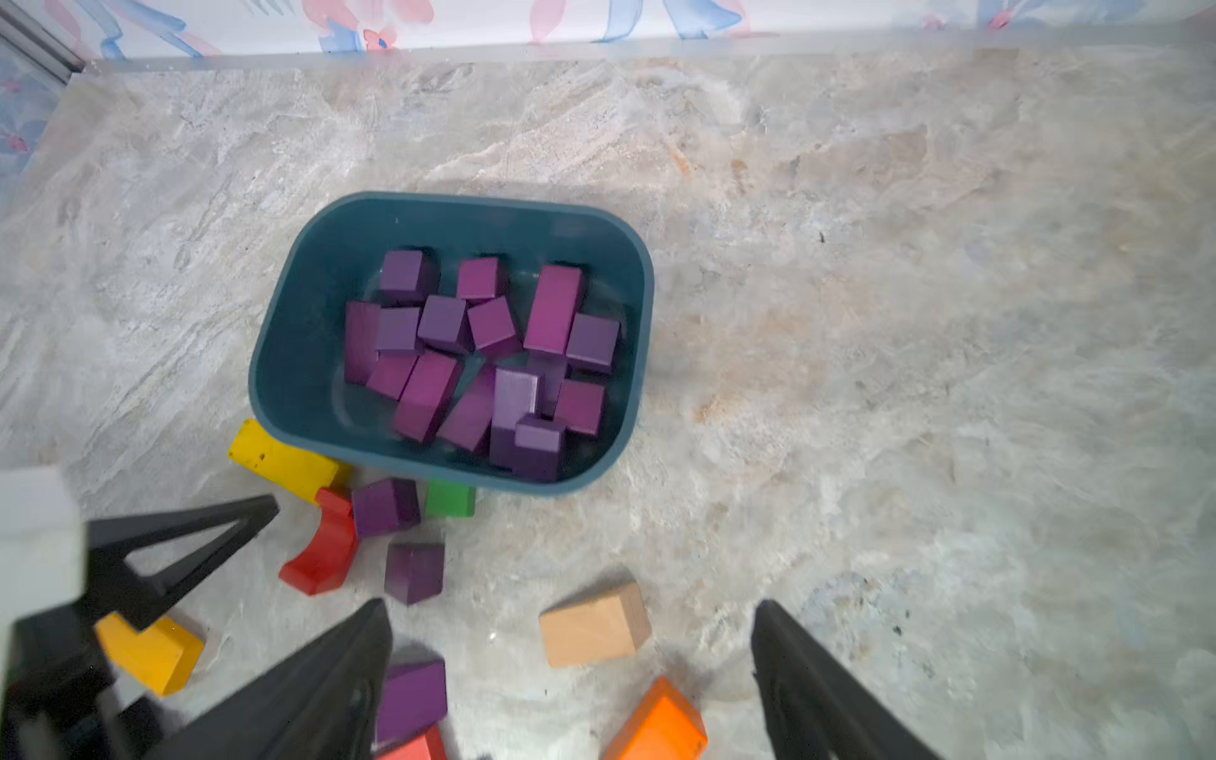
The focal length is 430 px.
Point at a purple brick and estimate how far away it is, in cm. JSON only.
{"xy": [386, 502], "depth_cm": 26.6}
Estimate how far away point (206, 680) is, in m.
0.284
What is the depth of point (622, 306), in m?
0.292
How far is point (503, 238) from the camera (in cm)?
28.9
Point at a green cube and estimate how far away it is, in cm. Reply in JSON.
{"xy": [449, 497], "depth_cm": 27.8}
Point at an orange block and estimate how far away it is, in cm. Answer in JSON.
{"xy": [665, 729], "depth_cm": 22.0}
